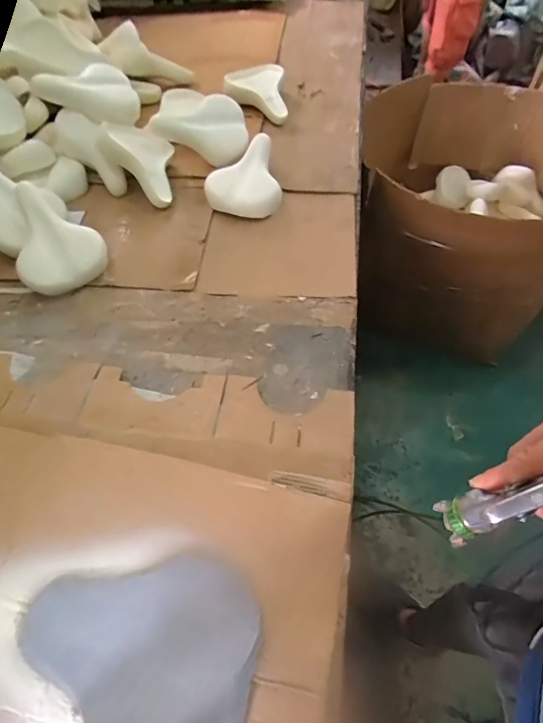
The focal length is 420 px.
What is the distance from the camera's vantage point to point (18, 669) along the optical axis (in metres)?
0.550

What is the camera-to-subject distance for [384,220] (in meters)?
1.310

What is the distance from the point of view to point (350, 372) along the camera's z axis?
0.811 meters

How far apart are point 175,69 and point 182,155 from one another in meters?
0.487

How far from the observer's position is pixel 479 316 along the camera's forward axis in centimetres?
151.8

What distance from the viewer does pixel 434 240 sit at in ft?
4.173

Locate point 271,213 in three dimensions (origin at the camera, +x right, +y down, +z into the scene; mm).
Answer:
(1, -385, 1091)

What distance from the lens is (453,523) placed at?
32.8 cm

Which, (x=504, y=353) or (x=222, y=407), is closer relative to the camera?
(x=222, y=407)

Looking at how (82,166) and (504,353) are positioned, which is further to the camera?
(504,353)

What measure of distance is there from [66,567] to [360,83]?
1.647 meters

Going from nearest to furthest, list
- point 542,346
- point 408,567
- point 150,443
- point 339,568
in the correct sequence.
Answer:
point 339,568 < point 150,443 < point 408,567 < point 542,346

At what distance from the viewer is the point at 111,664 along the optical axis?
515 mm

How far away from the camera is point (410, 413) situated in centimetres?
165.4

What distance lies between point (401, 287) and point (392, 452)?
0.590 m

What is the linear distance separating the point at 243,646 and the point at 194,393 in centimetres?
39.5

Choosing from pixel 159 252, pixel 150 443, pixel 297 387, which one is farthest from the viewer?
pixel 159 252

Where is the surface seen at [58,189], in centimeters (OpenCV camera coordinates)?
(-58.9, -47.7, 116.2)

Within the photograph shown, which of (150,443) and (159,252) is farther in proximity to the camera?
(159,252)

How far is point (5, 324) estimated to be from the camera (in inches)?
36.07

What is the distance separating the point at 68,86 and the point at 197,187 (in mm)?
388

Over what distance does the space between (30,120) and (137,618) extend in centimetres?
136.3

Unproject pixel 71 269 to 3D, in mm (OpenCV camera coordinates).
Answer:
(-447, -206, 941)
